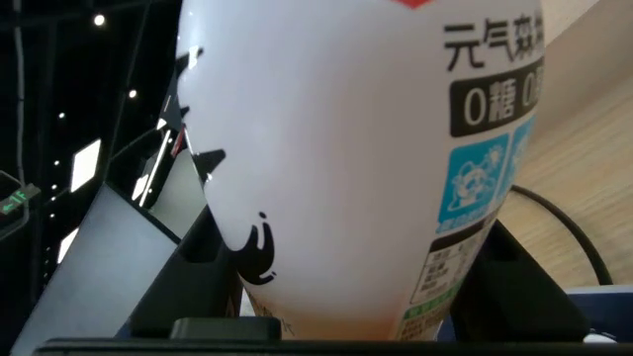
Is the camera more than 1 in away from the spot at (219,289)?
Yes
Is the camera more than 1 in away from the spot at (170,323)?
Yes
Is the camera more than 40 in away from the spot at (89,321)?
No
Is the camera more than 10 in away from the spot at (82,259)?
Yes
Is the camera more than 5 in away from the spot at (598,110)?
Yes
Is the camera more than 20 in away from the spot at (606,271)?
No
